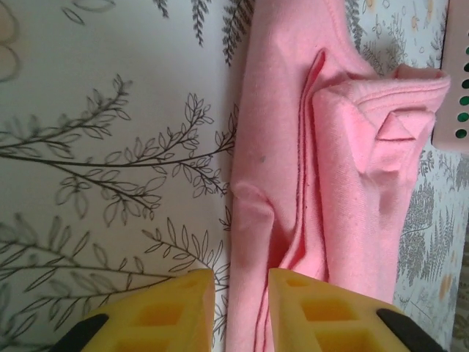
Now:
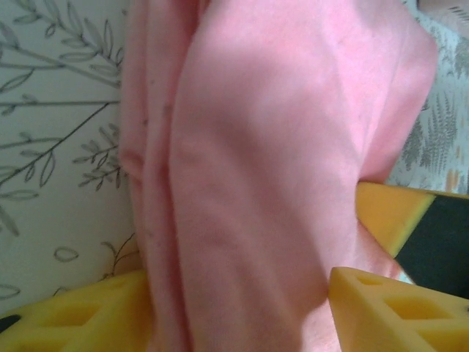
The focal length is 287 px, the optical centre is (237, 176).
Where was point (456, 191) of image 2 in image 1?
[448, 293]
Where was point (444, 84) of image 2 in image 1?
[446, 200]
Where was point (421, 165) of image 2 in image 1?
[421, 278]
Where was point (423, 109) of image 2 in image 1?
[427, 227]
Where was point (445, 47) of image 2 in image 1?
[449, 168]
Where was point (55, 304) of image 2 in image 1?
on the gripper
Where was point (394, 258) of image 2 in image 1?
out of view
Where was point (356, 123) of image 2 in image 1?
hidden
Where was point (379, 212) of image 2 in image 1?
out of view
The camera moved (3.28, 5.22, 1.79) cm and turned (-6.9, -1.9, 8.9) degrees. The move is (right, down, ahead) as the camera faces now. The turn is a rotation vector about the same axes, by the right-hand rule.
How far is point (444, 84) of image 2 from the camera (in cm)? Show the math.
Same point in image 1: (446, 200)
Lens distortion: small
Corrected for the turn = (446, 200) rotated by (6.9, 1.9, -8.9) degrees = (460, 131)
Parallax in y = 131 − 84 = 47 px
Pixels from centre = 131 − 176 = -45 px
Depth = (focal length × move down − pixels from centre × move ahead) ÷ parallax = (287 × 5.22 − (-45) × 1.79) ÷ 47 = (1498.14 − (-80.55)) ÷ 47 = 1578.69 ÷ 47 = 33.6 cm
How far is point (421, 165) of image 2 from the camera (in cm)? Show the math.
Same point in image 1: (421, 278)
Lens distortion: small
Corrected for the turn = (421, 278) rotated by (6.9, 1.9, -8.9) degrees = (440, 213)
Parallax in y = 213 − 165 = 48 px
Pixels from centre = 213 − 176 = 37 px
Depth = (focal length × move down − pixels from centre × move ahead) ÷ parallax = (287 × 5.22 − 37 × 1.79) ÷ 48 = (1498.14 − 66.23) ÷ 48 = 1431.91 ÷ 48 = 29.8 cm
